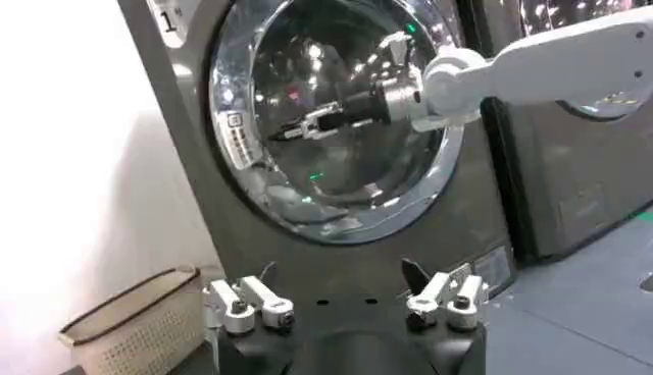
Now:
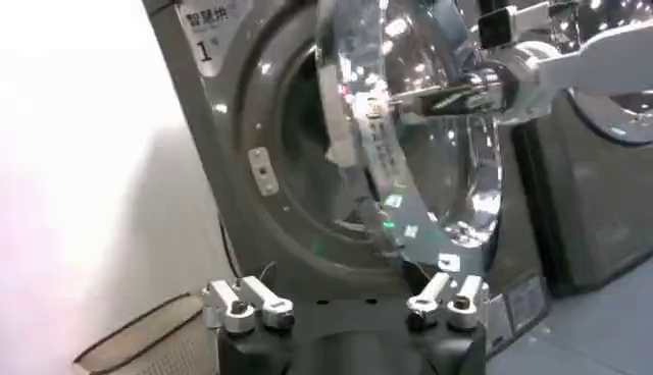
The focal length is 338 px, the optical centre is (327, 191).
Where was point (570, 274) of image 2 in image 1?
[537, 246]
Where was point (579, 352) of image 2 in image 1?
[536, 315]
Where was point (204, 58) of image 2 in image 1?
[168, 29]
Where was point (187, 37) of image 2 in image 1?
[150, 8]
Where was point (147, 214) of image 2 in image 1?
[132, 192]
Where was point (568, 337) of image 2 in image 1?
[529, 303]
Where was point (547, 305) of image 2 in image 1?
[513, 273]
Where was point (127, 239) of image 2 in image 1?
[112, 217]
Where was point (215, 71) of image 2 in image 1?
[181, 42]
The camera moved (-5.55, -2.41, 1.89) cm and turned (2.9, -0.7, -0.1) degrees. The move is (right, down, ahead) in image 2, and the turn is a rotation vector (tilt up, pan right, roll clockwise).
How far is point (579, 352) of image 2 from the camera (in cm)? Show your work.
Match in image 1: (536, 315)
Lens distortion: small
With the camera's turn undone = (536, 315) rotated by (-2.9, 0.7, 0.1) degrees = (546, 336)
Parallax in x = 546 - 579 = -33 px
Pixels from centre = 546 - 327 = 219 px
Depth = (focal length · move right - pixels from centre · move ahead) / parallax = (338 · (-5.55) - 219 · 1.89) / (-33) = (-1875.9 - 413.91) / (-33) = -2289.81 / (-33) = 69.4 cm
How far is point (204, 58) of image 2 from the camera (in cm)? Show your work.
Match in image 1: (168, 29)
Lens distortion: small
With the camera's turn undone = (168, 29) rotated by (-2.9, 0.7, 0.1) degrees = (177, 50)
Parallax in x = 177 - 204 = -27 px
Pixels from centre = 177 - 327 = -150 px
Depth = (focal length · move right - pixels from centre · move ahead) / parallax = (338 · (-5.55) - (-150) · 1.89) / (-27) = (-1875.9 - (-283.5)) / (-27) = -1592.4 / (-27) = 59.0 cm
